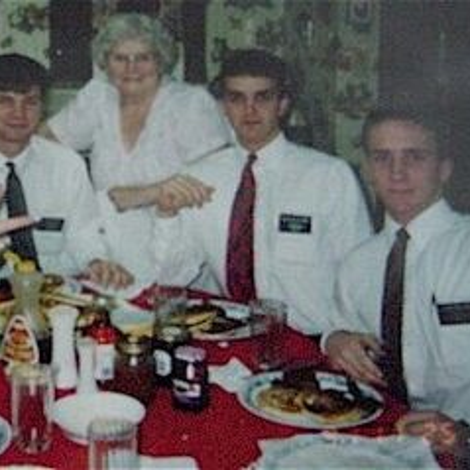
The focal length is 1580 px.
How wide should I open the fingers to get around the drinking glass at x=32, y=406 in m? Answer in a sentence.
The breadth of the drinking glass at x=32, y=406 is about 0.07 m.
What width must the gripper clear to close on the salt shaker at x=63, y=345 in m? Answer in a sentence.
Width-wise, the salt shaker at x=63, y=345 comes in at 0.04 m.
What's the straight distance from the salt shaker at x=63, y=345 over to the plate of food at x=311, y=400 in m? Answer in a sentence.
A string stretched from the salt shaker at x=63, y=345 to the plate of food at x=311, y=400 would measure 0.42 m.
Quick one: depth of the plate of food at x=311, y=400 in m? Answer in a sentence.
In camera coordinates, the plate of food at x=311, y=400 has a depth of 2.60 m.
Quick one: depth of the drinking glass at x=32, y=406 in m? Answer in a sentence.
From the look of it, the drinking glass at x=32, y=406 is 2.50 m from the camera.
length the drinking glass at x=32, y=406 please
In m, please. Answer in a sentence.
The physical length of the drinking glass at x=32, y=406 comes to roughly 0.14 m.
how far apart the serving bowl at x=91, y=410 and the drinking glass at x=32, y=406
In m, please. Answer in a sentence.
Between the serving bowl at x=91, y=410 and the drinking glass at x=32, y=406, the distance is 0.10 m.
